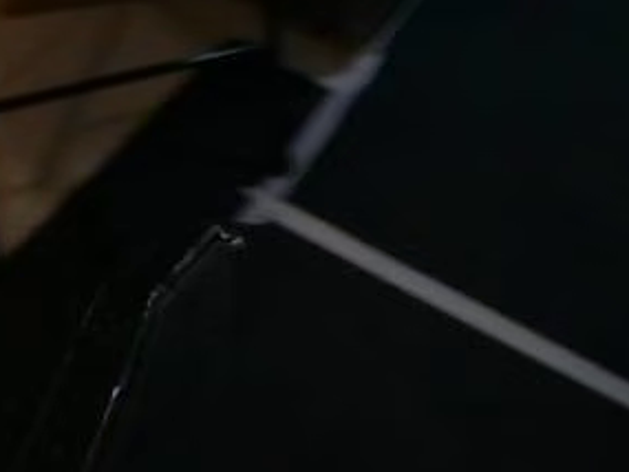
**Question:** Find the depth of the point at x=391, y=259.
**Answer:** Approximately 1076mm.

**Question:** How far from the point at x=521, y=406 is the point at x=243, y=184?
**Answer:** Approximately 411mm.

**Question:** Please compute the straight-line distance between the point at x=610, y=435 and the point at x=391, y=259.
**Answer:** Approximately 317mm.

**Question:** Next, the distance between the point at x=111, y=380 and the point at x=579, y=435.
**Answer:** Approximately 972mm.

**Question:** Tell me the depth offset from the point at x=111, y=380 to the point at x=521, y=406.
**Answer:** Approximately 903mm.

